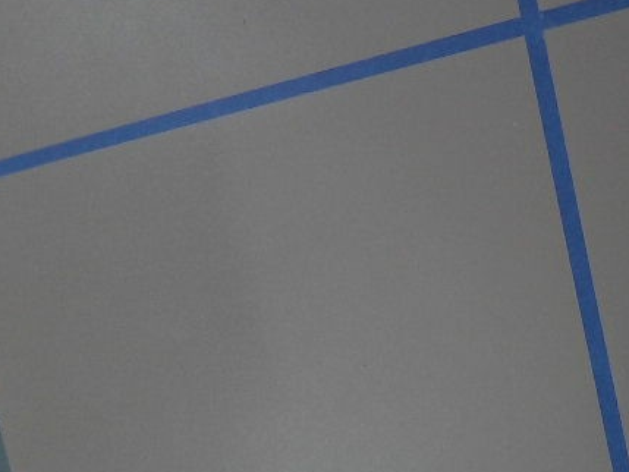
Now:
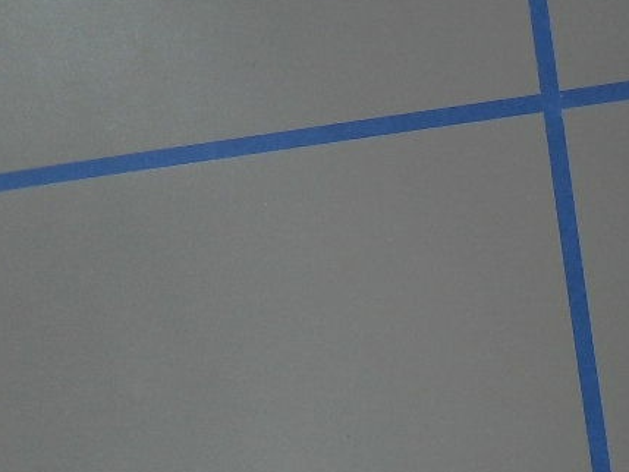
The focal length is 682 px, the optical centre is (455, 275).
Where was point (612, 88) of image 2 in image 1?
[592, 3]
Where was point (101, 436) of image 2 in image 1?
[153, 377]
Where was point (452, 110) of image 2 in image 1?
[433, 44]
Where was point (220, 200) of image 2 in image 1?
[228, 155]
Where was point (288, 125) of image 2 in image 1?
[280, 76]
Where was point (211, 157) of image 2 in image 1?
[215, 115]
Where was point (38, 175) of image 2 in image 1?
[69, 147]
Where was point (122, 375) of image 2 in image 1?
[163, 323]
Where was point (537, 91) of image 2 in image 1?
[517, 15]
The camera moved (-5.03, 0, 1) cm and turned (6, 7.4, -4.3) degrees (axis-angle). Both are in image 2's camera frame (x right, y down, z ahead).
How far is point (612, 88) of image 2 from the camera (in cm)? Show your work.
Match in image 1: (592, 3)
Lens distortion: small
Without the rotation = (592, 3) rotated by (-6, -7.4, 4.3) degrees = (515, 94)
Parallax in x = 515 - 612 = -97 px
Pixels from centre = 515 - 455 = 60 px
Depth = (focal length * move right - pixels from centre * move ahead) / parallax = (682 * (-5.03) - 60 * 1) / (-97) = (-3430.46 - 60) / (-97) = -3490.46 / (-97) = 36.0 cm
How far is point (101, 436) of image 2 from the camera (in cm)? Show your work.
Match in image 1: (153, 377)
Lens distortion: small
Without the rotation = (153, 377) rotated by (-6, -7.4, 4.3) degrees = (22, 433)
Parallax in x = 22 - 101 = -79 px
Pixels from centre = 22 - 455 = -433 px
Depth = (focal length * move right - pixels from centre * move ahead) / parallax = (682 * (-5.03) - (-433) * 1) / (-79) = (-3430.46 - (-433)) / (-79) = -2997.46 / (-79) = 37.9 cm
